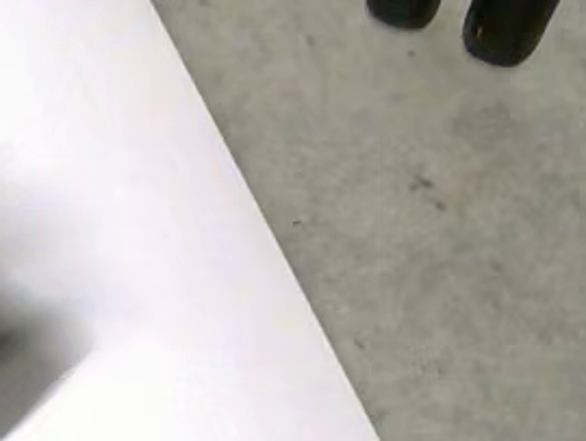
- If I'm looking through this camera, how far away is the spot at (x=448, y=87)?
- 0.572m.
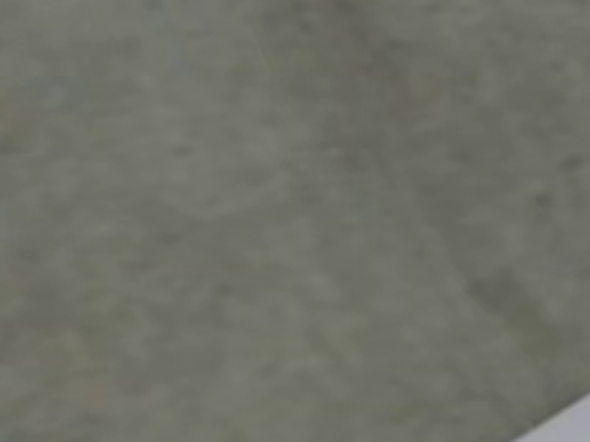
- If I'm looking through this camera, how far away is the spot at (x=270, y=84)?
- 0.678m.
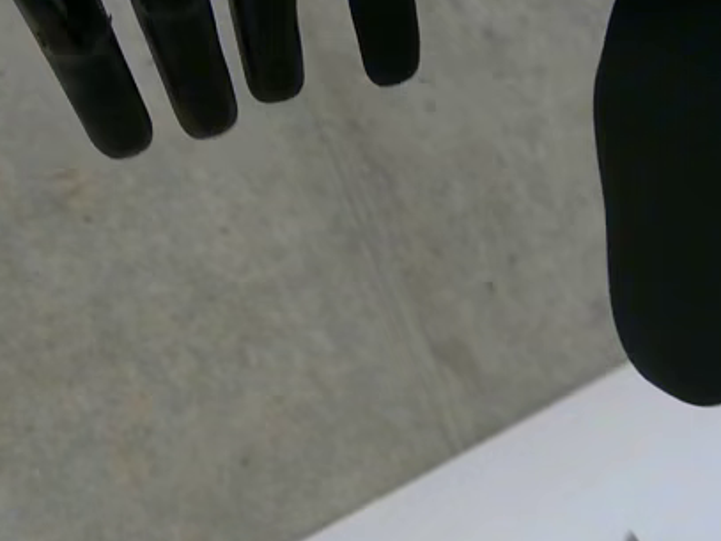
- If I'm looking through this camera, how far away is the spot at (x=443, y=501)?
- 0.676m.
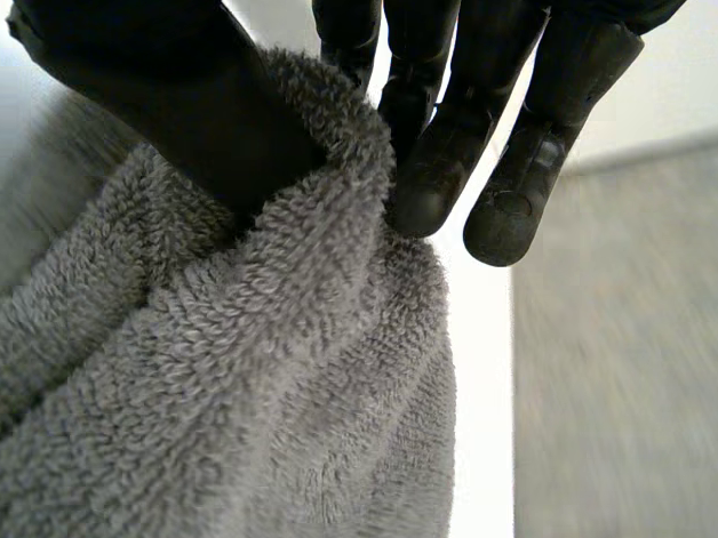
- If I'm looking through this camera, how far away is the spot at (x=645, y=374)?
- 0.606m.
